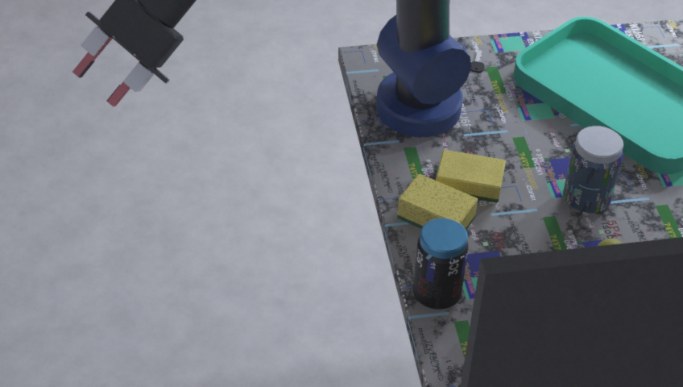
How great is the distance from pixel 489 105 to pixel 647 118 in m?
0.240

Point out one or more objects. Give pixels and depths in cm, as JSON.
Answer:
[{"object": "tray", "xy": [610, 88], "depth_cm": 198.8}, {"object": "jar", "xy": [593, 169], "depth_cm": 173.3}]

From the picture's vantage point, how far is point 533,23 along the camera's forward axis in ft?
10.551

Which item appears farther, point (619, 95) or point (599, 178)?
point (619, 95)

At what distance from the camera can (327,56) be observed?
3.100 meters

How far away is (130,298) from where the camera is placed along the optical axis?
2.545m

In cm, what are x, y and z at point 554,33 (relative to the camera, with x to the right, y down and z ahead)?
(34.1, -25.6, 203.6)

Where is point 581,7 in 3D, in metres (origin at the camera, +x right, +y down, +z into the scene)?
(0.616, -0.477, 3.269)

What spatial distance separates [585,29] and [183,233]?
1.006m

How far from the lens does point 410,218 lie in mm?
1765

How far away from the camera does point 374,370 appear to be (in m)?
2.437

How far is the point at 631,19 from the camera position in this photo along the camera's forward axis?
3239mm

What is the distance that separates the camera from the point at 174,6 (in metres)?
1.568

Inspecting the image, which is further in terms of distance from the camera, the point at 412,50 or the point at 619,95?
the point at 619,95

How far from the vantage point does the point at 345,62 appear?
79.48 inches

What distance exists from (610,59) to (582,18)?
84 millimetres

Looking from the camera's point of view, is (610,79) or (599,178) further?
(610,79)

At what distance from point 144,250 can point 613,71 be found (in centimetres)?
108.9
